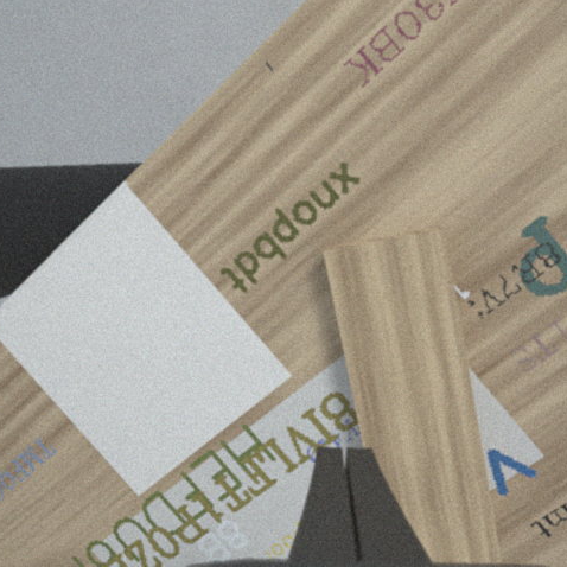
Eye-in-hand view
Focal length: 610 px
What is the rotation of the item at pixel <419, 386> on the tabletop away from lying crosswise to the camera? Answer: 78 degrees
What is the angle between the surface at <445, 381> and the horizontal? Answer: 0 degrees
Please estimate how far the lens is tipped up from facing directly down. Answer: 17 degrees
